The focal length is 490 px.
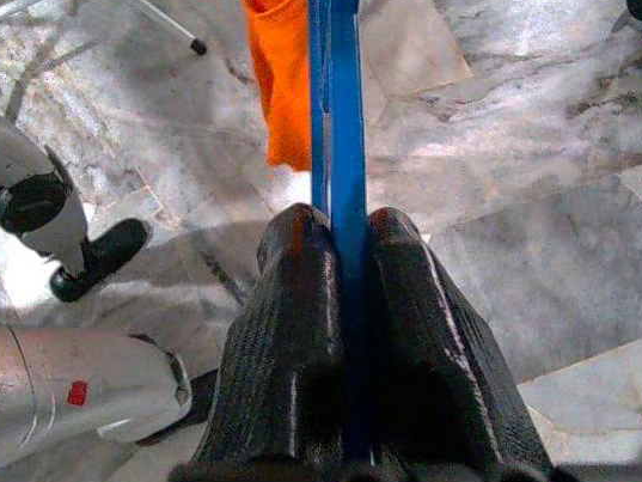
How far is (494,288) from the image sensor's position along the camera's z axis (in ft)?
2.80

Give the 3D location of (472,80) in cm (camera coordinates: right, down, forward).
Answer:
(31.0, -32.7, 98.0)

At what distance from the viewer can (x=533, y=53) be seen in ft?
3.28

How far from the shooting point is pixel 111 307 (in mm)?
815

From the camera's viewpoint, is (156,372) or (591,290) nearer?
(156,372)

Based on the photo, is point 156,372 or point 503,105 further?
point 503,105

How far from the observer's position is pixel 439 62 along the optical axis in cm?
99.1

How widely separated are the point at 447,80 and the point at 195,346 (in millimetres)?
705

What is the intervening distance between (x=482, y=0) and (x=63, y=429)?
1.10 m

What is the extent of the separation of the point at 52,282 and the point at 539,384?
82.3 centimetres

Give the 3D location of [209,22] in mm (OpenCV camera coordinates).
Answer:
(-235, -465, 1008)

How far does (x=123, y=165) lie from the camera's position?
2.954 feet

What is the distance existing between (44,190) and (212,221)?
1.269ft

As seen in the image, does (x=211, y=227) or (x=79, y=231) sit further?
(x=211, y=227)

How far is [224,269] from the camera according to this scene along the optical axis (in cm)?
84.2

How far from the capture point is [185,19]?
3.312 feet

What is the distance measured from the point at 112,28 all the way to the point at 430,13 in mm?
677

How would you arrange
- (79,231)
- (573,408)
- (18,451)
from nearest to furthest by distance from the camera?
(18,451) → (79,231) → (573,408)

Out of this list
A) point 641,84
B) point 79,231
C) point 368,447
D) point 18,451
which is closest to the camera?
point 368,447

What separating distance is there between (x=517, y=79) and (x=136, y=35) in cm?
79.3

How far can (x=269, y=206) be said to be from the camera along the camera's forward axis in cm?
88.0

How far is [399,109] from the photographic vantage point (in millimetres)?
957

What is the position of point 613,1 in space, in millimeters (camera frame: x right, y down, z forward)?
(635, -519, 1040)
